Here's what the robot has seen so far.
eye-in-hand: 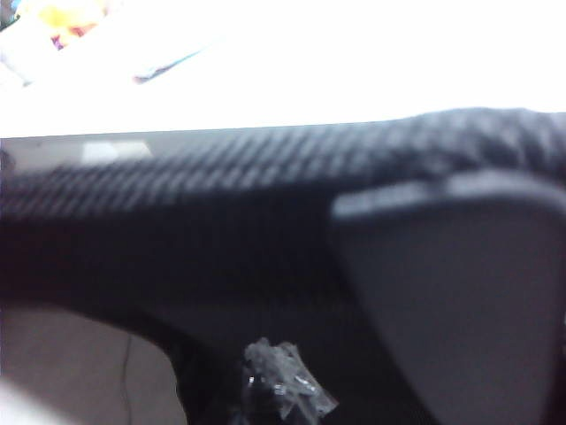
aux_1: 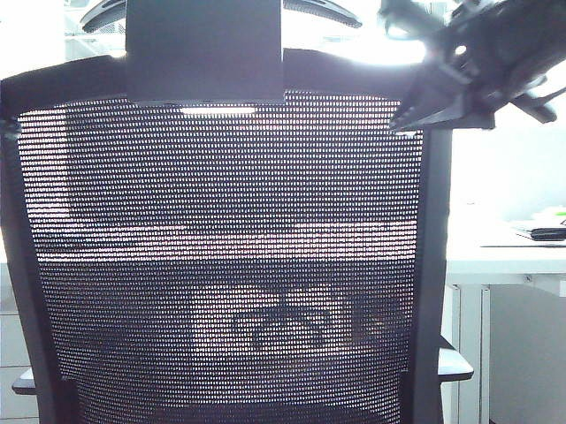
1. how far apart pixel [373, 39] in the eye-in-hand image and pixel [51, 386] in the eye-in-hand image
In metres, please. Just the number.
1.400
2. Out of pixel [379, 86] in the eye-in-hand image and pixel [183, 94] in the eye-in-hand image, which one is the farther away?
pixel [183, 94] in the eye-in-hand image
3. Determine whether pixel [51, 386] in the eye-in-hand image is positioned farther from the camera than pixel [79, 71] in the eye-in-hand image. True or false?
True.
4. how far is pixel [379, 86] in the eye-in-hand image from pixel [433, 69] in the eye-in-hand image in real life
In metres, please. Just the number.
0.063
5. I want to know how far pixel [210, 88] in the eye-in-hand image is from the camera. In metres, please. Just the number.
0.669
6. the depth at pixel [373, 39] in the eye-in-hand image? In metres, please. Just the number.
0.576
